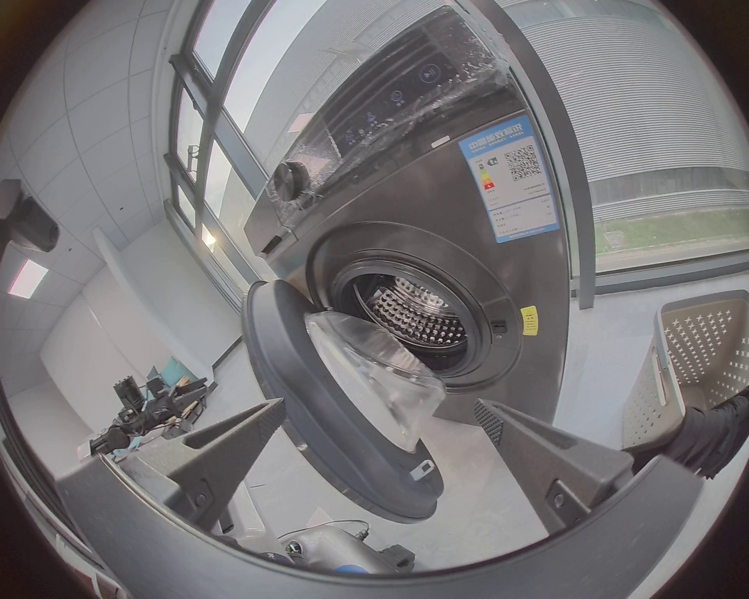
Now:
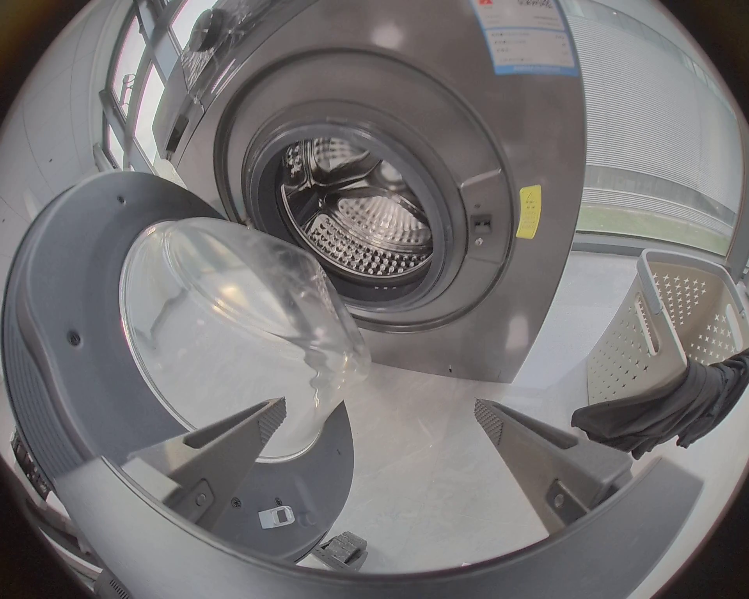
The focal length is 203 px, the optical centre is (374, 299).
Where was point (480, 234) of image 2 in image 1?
[499, 332]
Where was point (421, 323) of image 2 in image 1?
[465, 386]
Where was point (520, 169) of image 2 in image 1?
[519, 296]
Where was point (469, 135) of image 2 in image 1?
[482, 278]
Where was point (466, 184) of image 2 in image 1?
[485, 304]
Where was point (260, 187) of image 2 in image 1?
[341, 290]
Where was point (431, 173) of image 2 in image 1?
[460, 297]
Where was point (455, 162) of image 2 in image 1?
[476, 292]
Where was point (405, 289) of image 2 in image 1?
[452, 361]
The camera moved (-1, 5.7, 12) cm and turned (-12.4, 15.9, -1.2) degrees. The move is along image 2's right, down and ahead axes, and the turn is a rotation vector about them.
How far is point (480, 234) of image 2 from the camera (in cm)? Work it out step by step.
Same point in image 1: (499, 332)
Lens distortion: too large to triangulate
Estimated depth ≈ 19.8 cm
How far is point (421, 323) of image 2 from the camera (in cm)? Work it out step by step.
Same point in image 1: (465, 386)
Lens distortion: too large to triangulate
Estimated depth ≈ 37.1 cm
